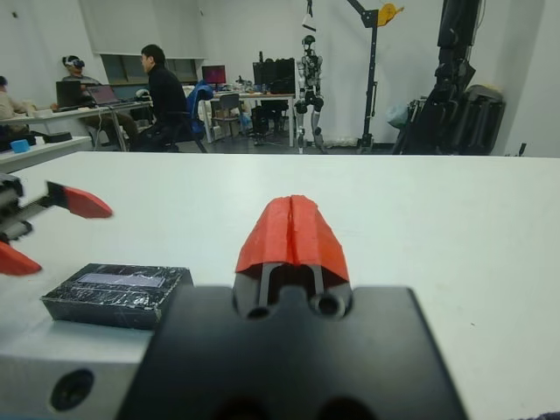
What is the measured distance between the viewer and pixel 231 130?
3613 mm

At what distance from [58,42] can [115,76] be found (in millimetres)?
687

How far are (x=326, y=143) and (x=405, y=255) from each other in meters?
3.033

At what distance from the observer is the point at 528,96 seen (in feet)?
6.619

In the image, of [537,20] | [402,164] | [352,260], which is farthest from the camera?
[537,20]

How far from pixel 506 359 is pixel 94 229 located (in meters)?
0.485

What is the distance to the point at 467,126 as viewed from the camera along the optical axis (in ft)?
7.511

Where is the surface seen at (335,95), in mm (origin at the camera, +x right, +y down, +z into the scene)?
(523, -1450, 2892)

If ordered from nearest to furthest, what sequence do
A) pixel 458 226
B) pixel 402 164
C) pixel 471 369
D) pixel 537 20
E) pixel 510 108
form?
pixel 471 369 → pixel 458 226 → pixel 402 164 → pixel 537 20 → pixel 510 108

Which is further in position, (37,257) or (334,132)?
(334,132)

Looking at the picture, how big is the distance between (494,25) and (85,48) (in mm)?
4192

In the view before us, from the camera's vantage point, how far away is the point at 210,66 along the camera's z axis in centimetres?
379.8

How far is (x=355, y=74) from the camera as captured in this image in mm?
2742

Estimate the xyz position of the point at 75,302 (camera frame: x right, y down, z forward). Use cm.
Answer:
(-18.0, 6.4, 21.9)

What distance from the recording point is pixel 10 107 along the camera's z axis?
2.053 metres

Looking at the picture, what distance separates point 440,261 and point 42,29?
4002 millimetres

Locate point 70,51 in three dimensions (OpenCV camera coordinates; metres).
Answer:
(-2.394, -1.928, 2.783)

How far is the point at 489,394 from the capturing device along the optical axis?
167 millimetres

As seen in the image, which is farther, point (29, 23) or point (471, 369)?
point (29, 23)

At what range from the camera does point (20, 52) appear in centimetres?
235.1

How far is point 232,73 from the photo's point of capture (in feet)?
12.530

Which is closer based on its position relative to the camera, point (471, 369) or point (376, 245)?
point (471, 369)

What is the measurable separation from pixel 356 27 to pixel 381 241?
9.915 feet
